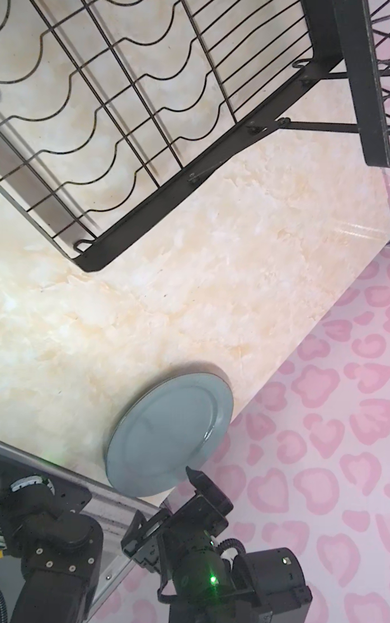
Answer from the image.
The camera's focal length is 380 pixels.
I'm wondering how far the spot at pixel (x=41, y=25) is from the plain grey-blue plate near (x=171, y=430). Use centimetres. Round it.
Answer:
56
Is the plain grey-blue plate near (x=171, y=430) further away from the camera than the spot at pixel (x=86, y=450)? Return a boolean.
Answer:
true
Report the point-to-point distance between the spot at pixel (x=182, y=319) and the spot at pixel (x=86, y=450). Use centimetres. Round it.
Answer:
22
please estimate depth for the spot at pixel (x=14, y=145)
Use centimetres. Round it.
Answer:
34
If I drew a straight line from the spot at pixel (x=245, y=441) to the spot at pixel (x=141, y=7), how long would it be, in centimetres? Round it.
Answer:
71
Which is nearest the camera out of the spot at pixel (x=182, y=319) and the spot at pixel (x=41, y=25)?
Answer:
spot at pixel (x=41, y=25)
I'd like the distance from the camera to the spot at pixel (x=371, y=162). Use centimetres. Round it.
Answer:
27
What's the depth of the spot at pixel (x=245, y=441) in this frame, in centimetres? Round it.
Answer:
76
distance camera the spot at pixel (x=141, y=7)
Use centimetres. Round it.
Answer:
35
